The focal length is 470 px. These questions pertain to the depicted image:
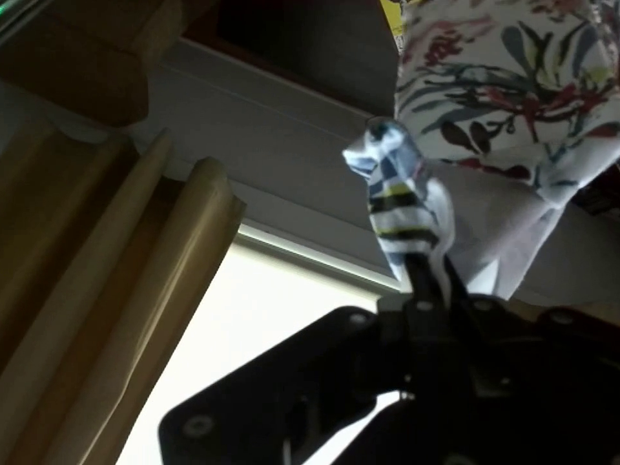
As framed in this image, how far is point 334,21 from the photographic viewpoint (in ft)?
3.815

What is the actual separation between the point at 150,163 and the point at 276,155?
55.0 cm

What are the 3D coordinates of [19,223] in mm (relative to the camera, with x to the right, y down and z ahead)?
(-669, -20, 1137)

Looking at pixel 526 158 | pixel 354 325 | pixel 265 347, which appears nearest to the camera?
pixel 354 325

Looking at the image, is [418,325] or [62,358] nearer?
[418,325]

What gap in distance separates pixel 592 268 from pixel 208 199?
1525mm

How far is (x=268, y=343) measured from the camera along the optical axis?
1.285 meters

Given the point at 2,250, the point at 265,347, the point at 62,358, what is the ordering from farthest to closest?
the point at 265,347, the point at 2,250, the point at 62,358

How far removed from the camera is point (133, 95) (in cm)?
121.8

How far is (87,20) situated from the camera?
1.116m

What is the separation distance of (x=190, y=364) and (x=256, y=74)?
1.149m

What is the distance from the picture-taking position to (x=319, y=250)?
1412mm

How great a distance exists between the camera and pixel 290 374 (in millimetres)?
99

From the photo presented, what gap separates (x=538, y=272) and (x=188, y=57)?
61.15 inches

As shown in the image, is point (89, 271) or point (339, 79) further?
point (339, 79)

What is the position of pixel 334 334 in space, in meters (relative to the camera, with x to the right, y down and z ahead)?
(0.006, 0.024, 0.113)

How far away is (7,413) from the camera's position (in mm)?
849

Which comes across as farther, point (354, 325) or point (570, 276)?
point (570, 276)

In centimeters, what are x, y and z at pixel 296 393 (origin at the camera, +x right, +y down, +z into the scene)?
(-0.3, 3.3, 9.7)

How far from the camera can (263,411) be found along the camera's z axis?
0.090 metres

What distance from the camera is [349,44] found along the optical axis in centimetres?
120.3

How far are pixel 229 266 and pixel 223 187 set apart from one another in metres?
0.233

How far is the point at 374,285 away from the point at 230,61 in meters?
1.056
